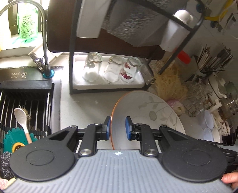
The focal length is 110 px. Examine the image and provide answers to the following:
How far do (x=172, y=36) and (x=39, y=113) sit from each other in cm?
49.0

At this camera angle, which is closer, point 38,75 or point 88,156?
point 88,156

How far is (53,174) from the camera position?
0.117 ft

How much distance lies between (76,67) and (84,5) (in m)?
0.256

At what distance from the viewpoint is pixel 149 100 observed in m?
0.224

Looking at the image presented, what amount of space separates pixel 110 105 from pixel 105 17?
25.6 centimetres

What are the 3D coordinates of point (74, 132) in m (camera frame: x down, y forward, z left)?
(0.033, 0.083, 0.037)

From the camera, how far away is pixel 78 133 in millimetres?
90

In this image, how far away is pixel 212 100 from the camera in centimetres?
51.6

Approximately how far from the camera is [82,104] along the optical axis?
1.049ft

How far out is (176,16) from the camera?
0.680 ft

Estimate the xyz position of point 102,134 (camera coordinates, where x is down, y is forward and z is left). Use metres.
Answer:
(0.038, 0.097, 0.015)

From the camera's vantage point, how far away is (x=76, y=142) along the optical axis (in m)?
0.084

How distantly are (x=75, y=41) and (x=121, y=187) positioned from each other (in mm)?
219

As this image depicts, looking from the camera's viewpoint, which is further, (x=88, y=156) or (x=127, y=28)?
(x=127, y=28)

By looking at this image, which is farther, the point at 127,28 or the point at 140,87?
the point at 140,87

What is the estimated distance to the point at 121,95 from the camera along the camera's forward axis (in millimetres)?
390
